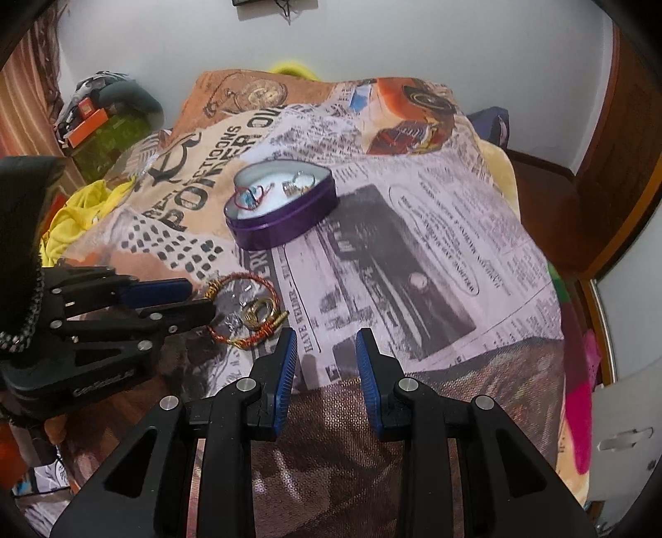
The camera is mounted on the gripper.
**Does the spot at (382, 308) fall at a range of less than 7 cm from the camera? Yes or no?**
No.

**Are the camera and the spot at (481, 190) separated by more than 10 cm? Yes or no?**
Yes.

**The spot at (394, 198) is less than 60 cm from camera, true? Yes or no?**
Yes.

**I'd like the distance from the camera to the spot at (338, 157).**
Approx. 30.0 cm.

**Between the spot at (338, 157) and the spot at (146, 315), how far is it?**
Approx. 27.6 cm.

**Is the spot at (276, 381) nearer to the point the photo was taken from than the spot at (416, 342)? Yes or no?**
Yes.

